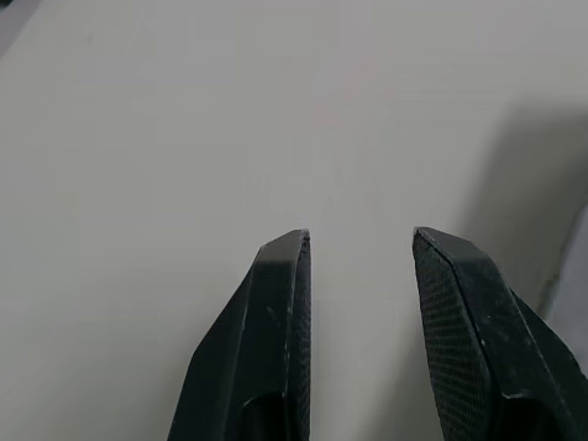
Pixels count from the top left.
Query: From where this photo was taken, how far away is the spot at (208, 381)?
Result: Somewhere near 2.5 inches.
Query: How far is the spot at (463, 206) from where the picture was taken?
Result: Depth: 6.0 inches.
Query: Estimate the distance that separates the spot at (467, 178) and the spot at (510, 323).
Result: Straight line: 3.9 inches.
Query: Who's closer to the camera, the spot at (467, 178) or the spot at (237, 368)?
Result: The spot at (237, 368), it seems.
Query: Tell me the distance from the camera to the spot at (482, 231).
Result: 5.8 inches or so.
